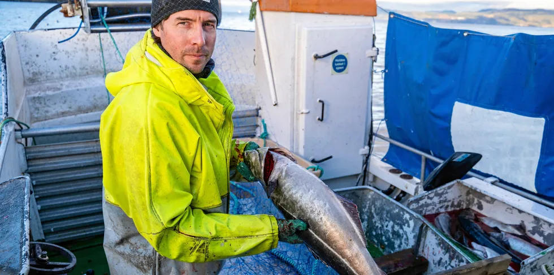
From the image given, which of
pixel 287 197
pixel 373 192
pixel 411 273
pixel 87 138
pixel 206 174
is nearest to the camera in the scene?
pixel 206 174

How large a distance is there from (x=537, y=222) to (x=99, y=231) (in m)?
4.30

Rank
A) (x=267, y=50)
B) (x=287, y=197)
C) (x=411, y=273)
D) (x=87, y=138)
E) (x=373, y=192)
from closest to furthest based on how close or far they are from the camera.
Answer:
1. (x=287, y=197)
2. (x=411, y=273)
3. (x=373, y=192)
4. (x=267, y=50)
5. (x=87, y=138)

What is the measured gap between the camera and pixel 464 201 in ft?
13.1

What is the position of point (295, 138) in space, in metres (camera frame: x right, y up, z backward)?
(0.20, -0.02, -4.57)

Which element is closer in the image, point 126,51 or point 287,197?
point 287,197

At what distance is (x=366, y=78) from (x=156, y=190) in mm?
3378

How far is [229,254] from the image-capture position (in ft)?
6.22

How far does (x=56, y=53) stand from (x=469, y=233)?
18.5 ft

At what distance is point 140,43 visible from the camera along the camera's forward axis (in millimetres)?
1979

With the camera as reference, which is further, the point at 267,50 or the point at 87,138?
the point at 87,138

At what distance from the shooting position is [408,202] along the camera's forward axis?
376cm

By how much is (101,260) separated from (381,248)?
2834 millimetres

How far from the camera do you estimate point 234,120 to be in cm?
502

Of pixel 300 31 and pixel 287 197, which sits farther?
pixel 300 31

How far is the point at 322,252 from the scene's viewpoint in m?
2.15

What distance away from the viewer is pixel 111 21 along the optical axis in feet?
16.4

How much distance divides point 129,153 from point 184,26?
629mm

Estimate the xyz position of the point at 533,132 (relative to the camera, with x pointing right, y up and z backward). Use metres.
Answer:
(2.35, 0.05, -3.83)

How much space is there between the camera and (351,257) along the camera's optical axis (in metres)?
2.10

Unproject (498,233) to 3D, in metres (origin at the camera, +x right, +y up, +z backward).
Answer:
(1.94, -0.84, -3.67)

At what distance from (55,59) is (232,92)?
2527 mm

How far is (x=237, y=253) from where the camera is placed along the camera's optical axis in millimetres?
1894
